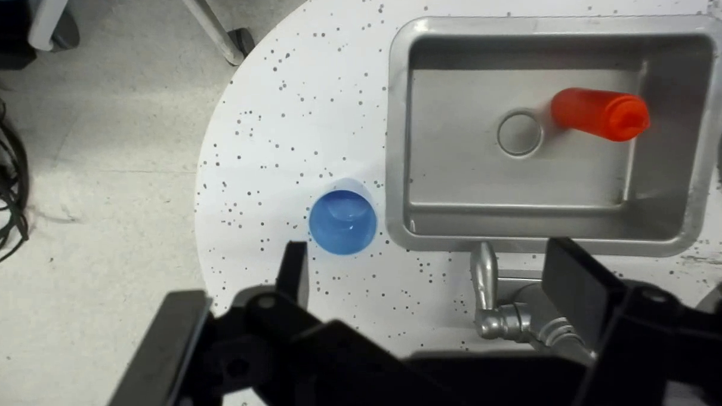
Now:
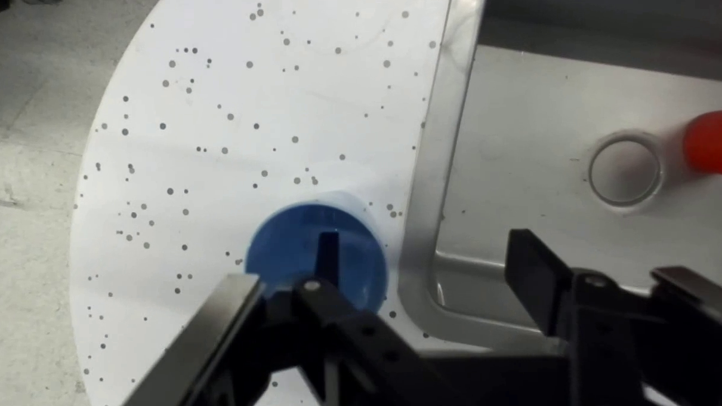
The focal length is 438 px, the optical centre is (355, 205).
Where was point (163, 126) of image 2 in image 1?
[239, 157]
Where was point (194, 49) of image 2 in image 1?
[250, 111]
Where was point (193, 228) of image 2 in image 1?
[265, 212]
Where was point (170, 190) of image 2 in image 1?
[249, 193]
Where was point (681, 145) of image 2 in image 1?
[550, 113]
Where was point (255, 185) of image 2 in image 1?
[297, 182]
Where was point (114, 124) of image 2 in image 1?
[211, 160]
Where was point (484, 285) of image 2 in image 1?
[440, 217]
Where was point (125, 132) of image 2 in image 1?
[217, 164]
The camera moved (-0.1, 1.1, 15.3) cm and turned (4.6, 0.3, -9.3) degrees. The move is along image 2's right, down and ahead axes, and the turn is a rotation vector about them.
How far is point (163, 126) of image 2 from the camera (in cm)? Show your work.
In image 1: (239, 157)
Lens distortion: small
Without the rotation = (239, 157) rotated by (-4.6, -0.3, 9.3) degrees = (244, 174)
Parallax in x = 244 - 163 = 81 px
Pixels from centre = 244 - 355 = -111 px
Depth = (focal length * move right - pixels from centre * move ahead) / parallax = (438 * (-0.1) - (-111) * 15.3) / 81 = (-43.8 - (-1698.3)) / 81 = 1654.5 / 81 = 20.4 cm
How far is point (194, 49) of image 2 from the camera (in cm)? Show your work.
In image 1: (250, 111)
Lens distortion: small
Without the rotation = (250, 111) rotated by (-4.6, -0.3, 9.3) degrees = (263, 131)
Parallax in y = 131 - 49 = 82 px
Pixels from centre = 131 - 205 = -74 px
Depth = (focal length * move down - pixels from centre * move ahead) / parallax = (438 * 1.1 - (-74) * 15.3) / 82 = (481.8 - (-1132.2)) / 82 = 1614 / 82 = 19.7 cm
